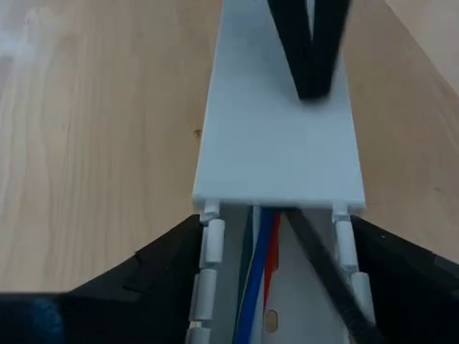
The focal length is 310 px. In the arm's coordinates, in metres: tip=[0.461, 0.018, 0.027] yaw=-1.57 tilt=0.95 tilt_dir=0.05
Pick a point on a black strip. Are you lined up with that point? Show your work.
Black strip: pixel (324, 272)
Spot straight below the gripper: (277, 228)
Error right in the picture ≈ 0.012 m
Error up in the picture ≈ -0.020 m
Picture right, in the arm's axes = (cos(yaw), sin(yaw)) = (cos(-1.57), sin(-1.57)) = (0.001, -1.000)
Picture up, in the arm's axes = (-sin(yaw), cos(yaw)) = (1.000, 0.001)
Move = error right × picture right + error up × picture up = 0.012 × (0.001, -1.000) + (-0.020) × (1.000, 0.001) = (-0.020, -0.012) m
Goal = tip + move = (0.461, 0.018) + (-0.020, -0.012) = (0.441, 0.006) m
Length of the move = √((-0.020)² + (-0.012)²) = 0.023 m
Lined up (within 0.02 m)? 0.023 ≥ 0.02, so no
